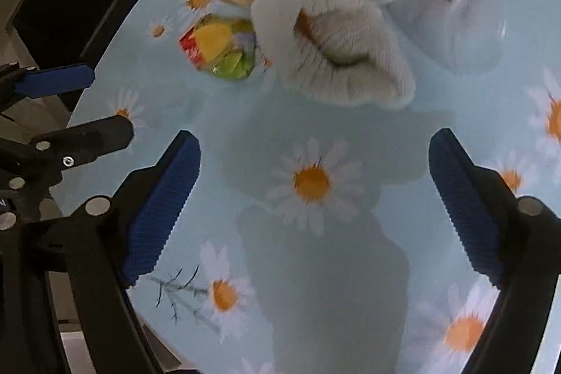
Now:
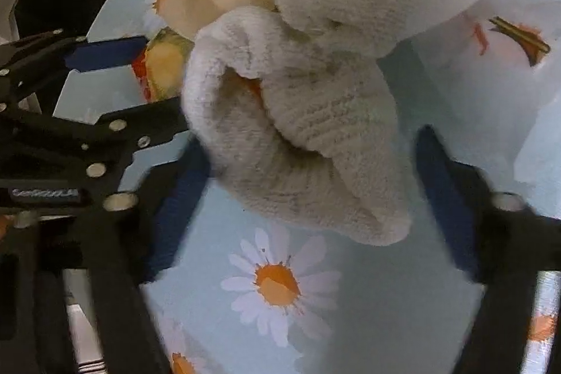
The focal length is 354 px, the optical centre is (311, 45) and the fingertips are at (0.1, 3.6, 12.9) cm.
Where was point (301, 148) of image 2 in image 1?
[345, 54]
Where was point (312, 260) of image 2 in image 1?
[338, 156]
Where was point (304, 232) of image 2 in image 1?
[332, 133]
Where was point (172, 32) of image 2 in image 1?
[215, 17]
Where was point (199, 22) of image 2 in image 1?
out of view
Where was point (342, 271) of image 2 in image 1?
[362, 159]
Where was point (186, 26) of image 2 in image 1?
[245, 1]
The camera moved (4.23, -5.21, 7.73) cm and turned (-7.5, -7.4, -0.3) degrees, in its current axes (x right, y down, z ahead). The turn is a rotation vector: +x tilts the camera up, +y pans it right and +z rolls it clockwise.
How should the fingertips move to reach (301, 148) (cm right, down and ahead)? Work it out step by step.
In image 1: (345, 54)
Lens distortion: small
Corrected for the turn = (345, 54) rotated by (7.5, 7.4, 0.3) degrees = (392, 7)
Parallax in y = 7 - 148 = -141 px
Pixels from centre = 7 - 45 = -38 px
Depth = (focal length * move down - pixels from centre * move ahead) / parallax = (354 * (-5.21) - (-38) * 7.73) / (-141) = (-1844.34 - (-293.74)) / (-141) = -1550.6 / (-141) = 11.0 cm
Right of the camera = (x - centre x) * depth / focal length = (301 - 311) * 11.0 / 354 = -0.3 cm
Down from the camera = (y - centre y) * depth / focal length = (148 - 45) * 11.0 / 354 = 3.2 cm
Offset = (right, down, depth) - fingertips = (-0.3, 3.2, 11.0) - (0.1, 3.6, 12.9) = (-0.4, -0.4, -1.9) cm
If I closed now, would that point be between the fingertips? yes
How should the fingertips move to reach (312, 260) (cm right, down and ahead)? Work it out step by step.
In image 1: (338, 156)
Lens distortion: too large to triangulate
Estimated depth ~ 13.1 cm
Right of the camera ~ 0.0 cm
Down from the camera ~ 9.2 cm
Offset = (right, down, depth) - fingertips = (0.0, 9.2, 13.1) - (0.1, 3.6, 12.9) = (-0.1, 5.6, 0.2) cm
If I closed now, would that point be between the fingertips? no
